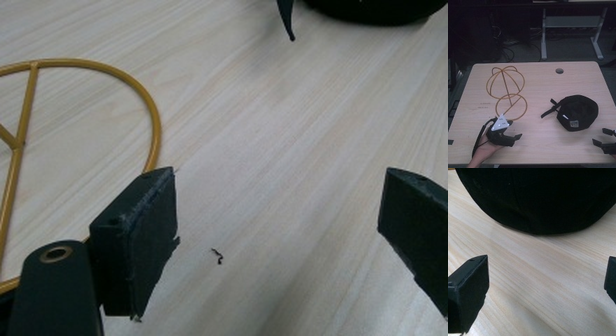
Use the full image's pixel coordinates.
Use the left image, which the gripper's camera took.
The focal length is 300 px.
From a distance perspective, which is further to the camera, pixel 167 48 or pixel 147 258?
pixel 167 48

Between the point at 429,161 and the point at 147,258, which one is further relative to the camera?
the point at 429,161

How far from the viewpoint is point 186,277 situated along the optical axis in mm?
138

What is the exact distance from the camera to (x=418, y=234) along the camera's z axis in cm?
7.9

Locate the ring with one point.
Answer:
(151, 119)

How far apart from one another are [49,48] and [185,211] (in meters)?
0.176

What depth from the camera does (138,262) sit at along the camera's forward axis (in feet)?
0.239

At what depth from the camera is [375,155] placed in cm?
16.8

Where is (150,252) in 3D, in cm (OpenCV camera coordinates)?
(-1.9, 2.2, 8.0)

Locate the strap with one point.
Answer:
(288, 21)

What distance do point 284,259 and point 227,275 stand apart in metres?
0.027

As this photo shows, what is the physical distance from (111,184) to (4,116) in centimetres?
9.1

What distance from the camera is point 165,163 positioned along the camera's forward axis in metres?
0.174

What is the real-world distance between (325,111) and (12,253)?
0.184 meters

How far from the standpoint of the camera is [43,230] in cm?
15.6

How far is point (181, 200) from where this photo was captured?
0.160m

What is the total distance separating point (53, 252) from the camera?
0.069 meters

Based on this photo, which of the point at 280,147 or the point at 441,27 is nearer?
the point at 280,147

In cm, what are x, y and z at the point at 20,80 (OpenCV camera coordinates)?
(-13.7, -5.9, 21.9)
